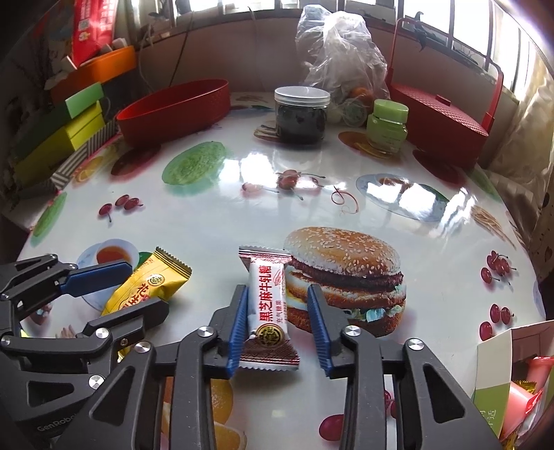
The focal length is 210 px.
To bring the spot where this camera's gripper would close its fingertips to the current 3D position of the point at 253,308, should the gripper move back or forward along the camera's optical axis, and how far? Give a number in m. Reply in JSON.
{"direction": "back", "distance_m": 0.029}

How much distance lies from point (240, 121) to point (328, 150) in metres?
0.151

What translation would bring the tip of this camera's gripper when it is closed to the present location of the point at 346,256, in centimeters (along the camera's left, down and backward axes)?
(-4.8, -2.2, -1.4)

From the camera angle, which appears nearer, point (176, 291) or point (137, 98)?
point (176, 291)

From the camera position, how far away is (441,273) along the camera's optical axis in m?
0.129

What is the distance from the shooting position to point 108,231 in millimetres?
162

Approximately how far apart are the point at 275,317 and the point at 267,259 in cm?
3.6

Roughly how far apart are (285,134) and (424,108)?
216 millimetres

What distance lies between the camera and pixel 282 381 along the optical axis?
0.313 feet

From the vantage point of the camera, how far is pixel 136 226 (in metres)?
0.164

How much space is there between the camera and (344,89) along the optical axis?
256 millimetres

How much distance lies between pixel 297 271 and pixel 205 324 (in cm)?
6.8

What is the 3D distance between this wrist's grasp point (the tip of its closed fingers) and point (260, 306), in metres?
0.031

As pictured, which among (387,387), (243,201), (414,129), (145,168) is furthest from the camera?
(414,129)

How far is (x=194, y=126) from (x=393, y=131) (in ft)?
0.899

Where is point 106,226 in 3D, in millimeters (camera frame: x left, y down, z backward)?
(173, -9, -166)

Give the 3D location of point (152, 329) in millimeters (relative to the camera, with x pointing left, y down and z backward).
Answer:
(80, 61, -111)

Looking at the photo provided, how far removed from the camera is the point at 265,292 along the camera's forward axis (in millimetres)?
105

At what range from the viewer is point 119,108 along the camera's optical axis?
0.383m

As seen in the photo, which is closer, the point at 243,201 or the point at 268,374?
the point at 268,374

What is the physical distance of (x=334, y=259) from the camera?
142 millimetres

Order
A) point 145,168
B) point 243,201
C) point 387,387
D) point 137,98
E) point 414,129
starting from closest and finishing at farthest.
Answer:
point 387,387 < point 243,201 < point 145,168 < point 414,129 < point 137,98

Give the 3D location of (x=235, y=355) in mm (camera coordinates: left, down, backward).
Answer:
(16, 47, -73)

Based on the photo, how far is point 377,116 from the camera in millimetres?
216

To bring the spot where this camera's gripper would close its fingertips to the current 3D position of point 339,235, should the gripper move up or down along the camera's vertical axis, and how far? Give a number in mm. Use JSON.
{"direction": "up", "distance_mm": 37}

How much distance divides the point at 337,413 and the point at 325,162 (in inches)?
8.63

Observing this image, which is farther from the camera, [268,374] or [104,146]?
[104,146]
